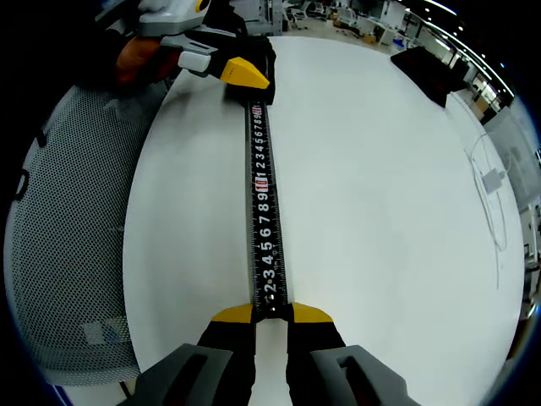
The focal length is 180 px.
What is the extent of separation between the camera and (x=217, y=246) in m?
0.142

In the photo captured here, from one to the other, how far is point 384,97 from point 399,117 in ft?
0.157

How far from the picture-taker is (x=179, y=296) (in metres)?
0.128

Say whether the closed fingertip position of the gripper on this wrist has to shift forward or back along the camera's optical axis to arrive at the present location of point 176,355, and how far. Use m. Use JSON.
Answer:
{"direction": "back", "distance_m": 0.081}

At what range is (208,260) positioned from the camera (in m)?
0.138

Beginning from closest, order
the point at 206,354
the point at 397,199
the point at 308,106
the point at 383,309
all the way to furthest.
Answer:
the point at 206,354, the point at 383,309, the point at 397,199, the point at 308,106

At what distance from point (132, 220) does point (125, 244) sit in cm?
2.7

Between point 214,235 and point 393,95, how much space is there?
36.1cm

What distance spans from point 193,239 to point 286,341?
4.51 inches

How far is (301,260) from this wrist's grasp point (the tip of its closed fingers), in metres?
0.035

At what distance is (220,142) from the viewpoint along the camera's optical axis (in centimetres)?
17.5

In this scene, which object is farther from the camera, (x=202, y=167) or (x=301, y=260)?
(x=202, y=167)

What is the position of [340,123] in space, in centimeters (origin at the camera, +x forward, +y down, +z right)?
(18.1, -10.8, 8.0)

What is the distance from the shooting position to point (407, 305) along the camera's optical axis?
0.120 m

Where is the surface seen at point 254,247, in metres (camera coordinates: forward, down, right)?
(0.120, 0.022, -0.012)

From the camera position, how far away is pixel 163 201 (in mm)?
156

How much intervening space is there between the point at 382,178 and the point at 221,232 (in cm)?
16.6

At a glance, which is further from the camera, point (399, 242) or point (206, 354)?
point (399, 242)

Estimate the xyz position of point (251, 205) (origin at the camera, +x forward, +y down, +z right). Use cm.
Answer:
(13.2, -0.7, -1.5)

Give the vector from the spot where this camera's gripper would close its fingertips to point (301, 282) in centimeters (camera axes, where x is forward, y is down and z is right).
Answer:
(0.7, -0.9, 1.9)

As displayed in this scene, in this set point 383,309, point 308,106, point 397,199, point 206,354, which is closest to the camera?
point 206,354

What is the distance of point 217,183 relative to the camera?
0.160 m

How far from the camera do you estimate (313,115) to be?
0.185 meters

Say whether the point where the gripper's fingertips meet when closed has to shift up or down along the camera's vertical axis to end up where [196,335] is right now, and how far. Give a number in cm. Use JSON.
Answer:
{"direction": "down", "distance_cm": 4.1}

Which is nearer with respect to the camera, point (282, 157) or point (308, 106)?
point (282, 157)

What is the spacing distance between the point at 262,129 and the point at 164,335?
0.712 ft

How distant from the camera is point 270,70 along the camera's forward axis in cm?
15.4
